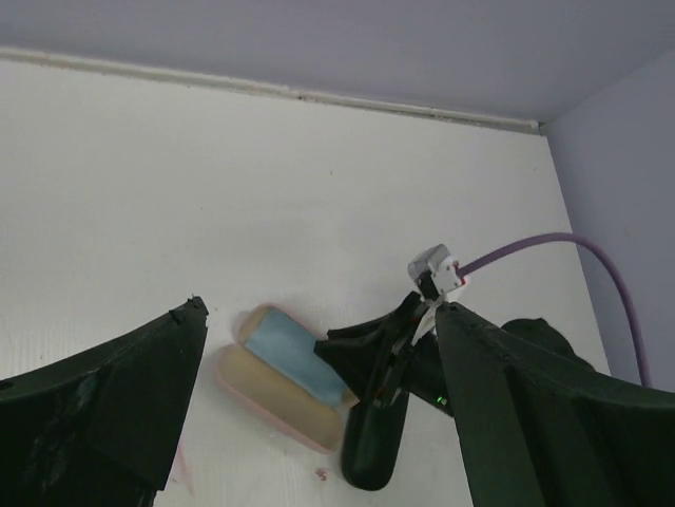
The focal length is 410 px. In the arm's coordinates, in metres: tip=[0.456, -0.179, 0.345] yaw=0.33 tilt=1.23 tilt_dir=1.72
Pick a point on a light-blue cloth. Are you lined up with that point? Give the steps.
Light-blue cloth: at (280, 340)
Going straight down, the gripper lands at: (190, 362)
Gap right in the picture ≈ 0.088 m
Gap up in the picture ≈ 0.024 m
Picture right, in the arm's axes = (cos(yaw), sin(yaw)) = (cos(0.33), sin(0.33)) = (0.946, 0.324)
Picture up, in the arm's axes = (-sin(yaw), cos(yaw)) = (-0.324, 0.946)
Move = gap right × picture right + gap up × picture up = 0.088 × (0.946, 0.324) + 0.024 × (-0.324, 0.946) = (0.075, 0.051) m
Target = tip + move = (0.456, -0.179) + (0.075, 0.051) = (0.531, -0.128) m
Length of the move = √(0.075² + 0.051²) = 0.091 m
Lined up (within 0.02 m)? 0.091 ≥ 0.02, so no
